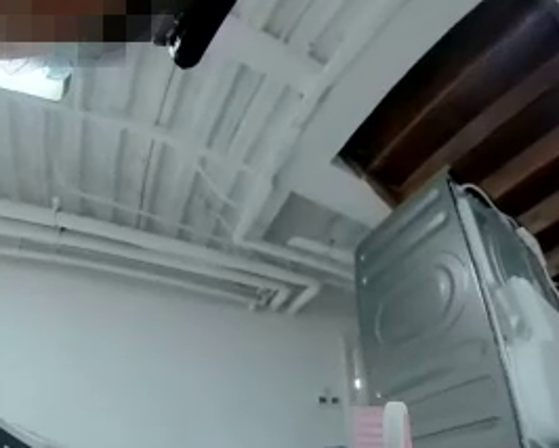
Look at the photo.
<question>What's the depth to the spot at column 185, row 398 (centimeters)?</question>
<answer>Around 192.5cm.</answer>
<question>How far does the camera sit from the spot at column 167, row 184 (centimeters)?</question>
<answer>Around 220.0cm.</answer>
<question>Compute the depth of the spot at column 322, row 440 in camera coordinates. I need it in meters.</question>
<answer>Around 1.939m.</answer>
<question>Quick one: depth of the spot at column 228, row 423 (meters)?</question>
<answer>Around 1.870m.</answer>
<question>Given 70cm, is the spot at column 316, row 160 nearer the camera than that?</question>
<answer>No.</answer>
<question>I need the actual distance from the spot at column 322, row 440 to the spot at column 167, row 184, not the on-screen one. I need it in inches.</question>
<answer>Around 78.4in.</answer>
